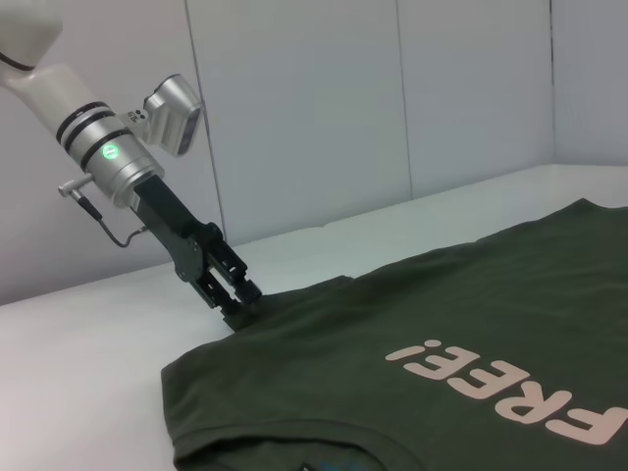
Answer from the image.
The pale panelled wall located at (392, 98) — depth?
Around 1.083 metres.
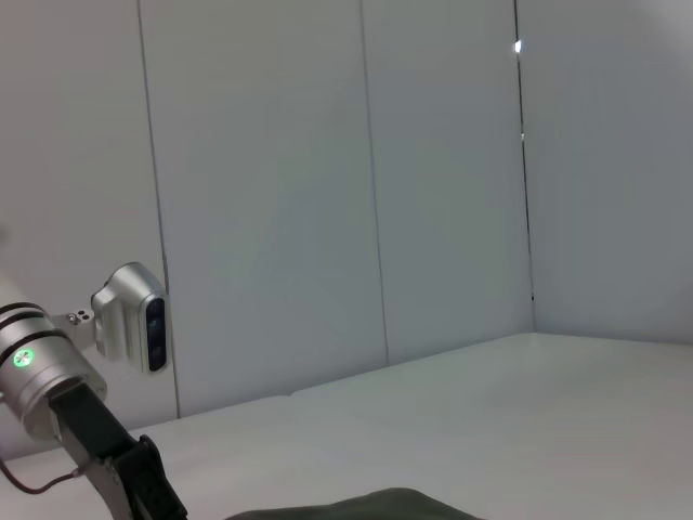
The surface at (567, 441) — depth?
Around 0.677 metres.
